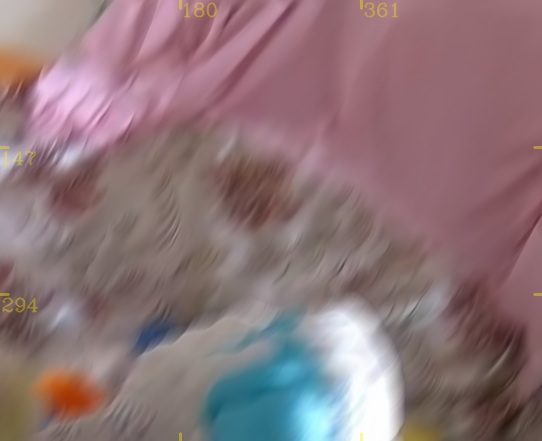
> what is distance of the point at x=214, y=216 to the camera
approximately 786 mm
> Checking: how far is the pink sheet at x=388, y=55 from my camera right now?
approximately 1167 mm
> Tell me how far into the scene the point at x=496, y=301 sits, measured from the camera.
approximately 874 mm
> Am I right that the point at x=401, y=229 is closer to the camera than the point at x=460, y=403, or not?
no
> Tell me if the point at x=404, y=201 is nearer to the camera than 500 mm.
no
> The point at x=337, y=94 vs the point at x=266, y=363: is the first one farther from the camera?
yes
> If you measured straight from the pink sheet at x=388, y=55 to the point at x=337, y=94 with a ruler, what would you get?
approximately 135 mm
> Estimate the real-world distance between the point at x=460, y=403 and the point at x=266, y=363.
approximately 636 mm
